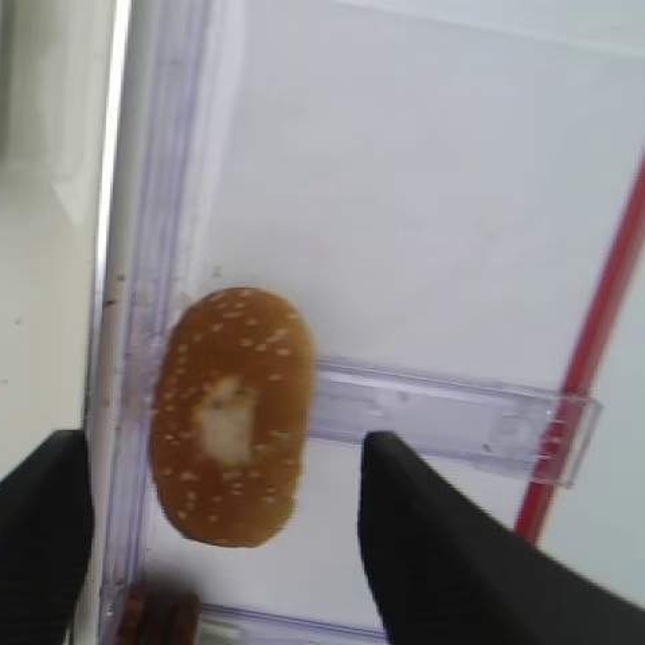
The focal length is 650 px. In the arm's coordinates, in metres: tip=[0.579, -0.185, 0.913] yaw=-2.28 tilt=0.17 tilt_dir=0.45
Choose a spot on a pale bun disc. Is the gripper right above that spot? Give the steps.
Pale bun disc: pixel (233, 397)
Going straight down, the gripper lands at: (265, 330)
Gap right in the image: about -0.009 m
Gap up in the image: about -0.018 m
Image right, in the arm's axes = (cos(yaw), sin(yaw)) = (cos(-2.28), sin(-2.28)) = (-0.651, -0.759)
Image up, in the arm's axes = (-sin(yaw), cos(yaw)) = (0.759, -0.651)
Move = gap right * image right + gap up * image up = -0.009 * (-0.651, -0.759) + (-0.018) * (0.759, -0.651) = (-0.008, 0.019) m
Target = tip + move = (0.579, -0.185) + (-0.008, 0.019) = (0.571, -0.166) m
Distance to move = sqrt((-0.008)^2 + 0.019^2) = 0.021 m
Lined up (within 0.02 m)? 0.021 >= 0.02, so no
